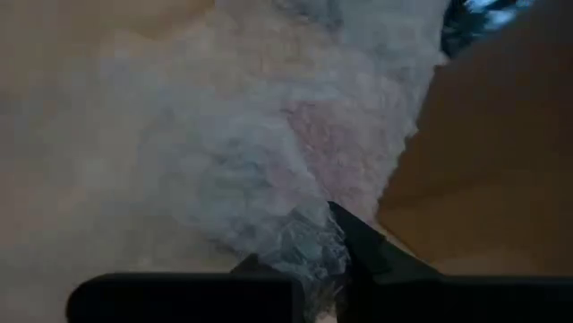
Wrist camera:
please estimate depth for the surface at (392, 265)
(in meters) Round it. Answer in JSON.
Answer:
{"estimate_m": 0.06}
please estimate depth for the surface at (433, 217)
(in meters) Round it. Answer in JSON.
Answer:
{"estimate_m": 0.32}
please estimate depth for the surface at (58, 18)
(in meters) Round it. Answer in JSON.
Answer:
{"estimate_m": 0.24}
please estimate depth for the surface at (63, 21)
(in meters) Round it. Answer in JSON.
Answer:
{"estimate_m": 0.24}
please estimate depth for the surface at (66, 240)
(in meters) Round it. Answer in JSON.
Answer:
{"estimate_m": 0.18}
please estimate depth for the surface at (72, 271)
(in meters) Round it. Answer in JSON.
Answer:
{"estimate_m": 0.18}
